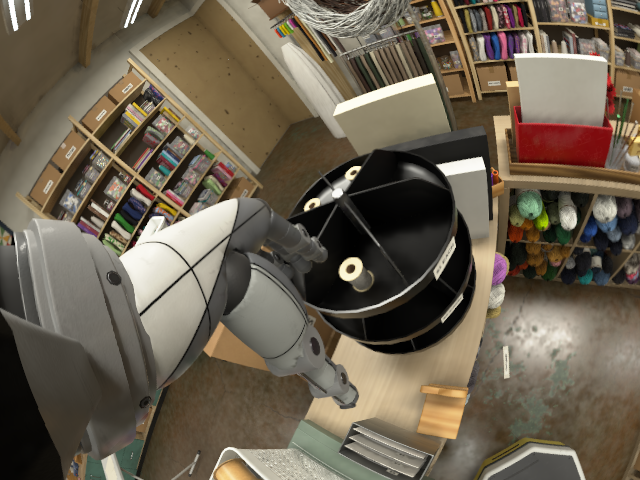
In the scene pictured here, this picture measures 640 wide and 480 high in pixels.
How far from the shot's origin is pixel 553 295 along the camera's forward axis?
0.904 meters

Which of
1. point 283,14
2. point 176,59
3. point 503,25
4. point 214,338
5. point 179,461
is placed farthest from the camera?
point 176,59

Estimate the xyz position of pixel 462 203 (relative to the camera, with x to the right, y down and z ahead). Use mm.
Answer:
(340, -87, 526)

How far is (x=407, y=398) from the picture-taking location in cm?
50.8

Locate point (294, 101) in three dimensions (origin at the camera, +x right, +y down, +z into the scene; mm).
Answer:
(-403, -2190, 3527)

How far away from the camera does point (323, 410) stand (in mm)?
601

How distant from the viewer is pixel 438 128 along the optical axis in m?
0.514

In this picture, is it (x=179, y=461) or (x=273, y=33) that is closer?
(x=179, y=461)

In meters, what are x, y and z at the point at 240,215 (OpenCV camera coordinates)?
(-0.034, -0.010, 0.103)

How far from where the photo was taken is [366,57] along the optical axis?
1092 mm

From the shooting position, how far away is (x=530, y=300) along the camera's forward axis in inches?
38.64

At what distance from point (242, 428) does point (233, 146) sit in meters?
3.374

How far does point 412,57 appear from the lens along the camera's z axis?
3.223ft

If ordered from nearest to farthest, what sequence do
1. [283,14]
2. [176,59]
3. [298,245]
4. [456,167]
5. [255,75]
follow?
[298,245], [456,167], [283,14], [176,59], [255,75]

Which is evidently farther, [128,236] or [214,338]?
[128,236]

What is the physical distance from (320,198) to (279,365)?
0.406 meters

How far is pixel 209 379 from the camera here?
194.5cm

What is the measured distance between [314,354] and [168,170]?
2861 mm

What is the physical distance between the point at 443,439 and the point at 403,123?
0.760 meters

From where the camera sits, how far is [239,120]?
10.790ft

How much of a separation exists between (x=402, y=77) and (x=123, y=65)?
10.613 feet

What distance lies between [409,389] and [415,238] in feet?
1.420

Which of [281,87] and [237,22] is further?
[281,87]
